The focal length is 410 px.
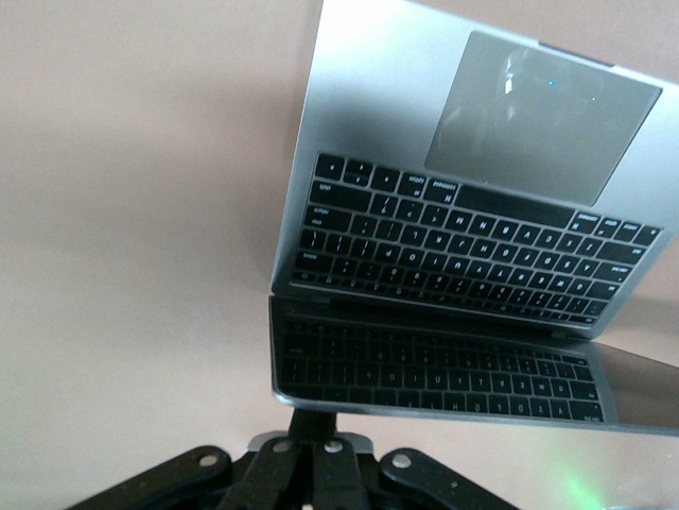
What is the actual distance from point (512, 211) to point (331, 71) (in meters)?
0.160

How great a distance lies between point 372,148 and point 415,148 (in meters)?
0.028

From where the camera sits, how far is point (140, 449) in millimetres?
413

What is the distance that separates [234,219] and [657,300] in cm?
36.6

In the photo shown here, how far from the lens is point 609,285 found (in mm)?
342

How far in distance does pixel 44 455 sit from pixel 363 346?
0.356m

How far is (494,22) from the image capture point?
0.767 ft

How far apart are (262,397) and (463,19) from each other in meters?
0.340

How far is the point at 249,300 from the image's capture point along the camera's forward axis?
1.064 ft

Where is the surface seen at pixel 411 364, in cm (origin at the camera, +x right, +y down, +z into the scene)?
(4.8, 7.4, 28.8)

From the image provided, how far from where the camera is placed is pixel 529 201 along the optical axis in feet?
0.959

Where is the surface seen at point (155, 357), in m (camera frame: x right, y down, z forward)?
(-0.160, 0.083, 0.349)

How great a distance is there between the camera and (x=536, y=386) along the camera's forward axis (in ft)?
0.983

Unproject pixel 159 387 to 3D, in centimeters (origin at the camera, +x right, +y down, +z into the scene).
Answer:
(-16.5, 11.5, 36.8)

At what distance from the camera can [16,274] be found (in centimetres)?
29.6

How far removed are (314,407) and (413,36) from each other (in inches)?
7.99

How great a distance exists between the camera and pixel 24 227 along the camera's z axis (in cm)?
27.7

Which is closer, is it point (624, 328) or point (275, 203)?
point (275, 203)

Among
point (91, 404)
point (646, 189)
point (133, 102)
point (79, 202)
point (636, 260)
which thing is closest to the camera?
point (133, 102)

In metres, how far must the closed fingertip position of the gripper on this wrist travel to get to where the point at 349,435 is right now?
0.064

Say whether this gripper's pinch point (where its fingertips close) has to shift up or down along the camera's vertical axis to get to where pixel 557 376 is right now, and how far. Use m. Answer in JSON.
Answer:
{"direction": "down", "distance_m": 0.028}

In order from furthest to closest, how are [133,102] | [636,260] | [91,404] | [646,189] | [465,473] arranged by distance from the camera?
[465,473], [91,404], [636,260], [646,189], [133,102]

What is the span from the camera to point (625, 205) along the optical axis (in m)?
0.302

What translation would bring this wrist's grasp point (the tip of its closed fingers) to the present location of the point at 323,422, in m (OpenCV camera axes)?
(0.004, -0.009, -0.031)

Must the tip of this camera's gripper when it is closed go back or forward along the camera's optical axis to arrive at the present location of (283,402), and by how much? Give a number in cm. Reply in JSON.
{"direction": "forward", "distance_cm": 7.2}

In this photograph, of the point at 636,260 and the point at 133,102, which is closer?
the point at 133,102
